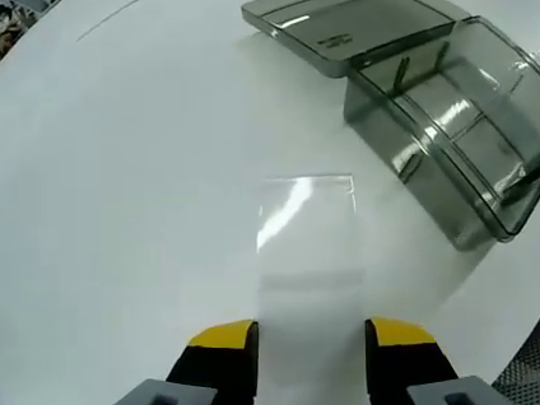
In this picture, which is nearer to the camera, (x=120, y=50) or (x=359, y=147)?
(x=359, y=147)

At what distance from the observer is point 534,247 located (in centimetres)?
10.9

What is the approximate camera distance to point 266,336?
0.121 meters

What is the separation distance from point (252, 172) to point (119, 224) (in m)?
0.093

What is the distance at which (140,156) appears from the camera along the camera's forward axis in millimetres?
168

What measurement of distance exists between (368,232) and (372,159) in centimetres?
4.3

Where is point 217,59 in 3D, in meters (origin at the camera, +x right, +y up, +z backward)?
(-0.046, 0.114, -0.191)

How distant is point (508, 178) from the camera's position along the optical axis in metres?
0.126

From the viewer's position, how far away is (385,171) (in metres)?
0.141

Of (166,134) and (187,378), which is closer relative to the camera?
(187,378)

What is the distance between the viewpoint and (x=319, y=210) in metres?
0.139

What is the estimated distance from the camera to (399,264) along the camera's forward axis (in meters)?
0.123

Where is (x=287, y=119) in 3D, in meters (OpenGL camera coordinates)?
(0.010, 0.052, -0.161)

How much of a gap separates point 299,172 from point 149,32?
0.790 ft

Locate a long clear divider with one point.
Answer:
(307,238)

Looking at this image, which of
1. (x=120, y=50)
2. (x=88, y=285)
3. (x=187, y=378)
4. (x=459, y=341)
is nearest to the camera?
(x=187, y=378)

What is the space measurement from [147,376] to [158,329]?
33mm

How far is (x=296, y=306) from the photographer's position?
0.124 meters
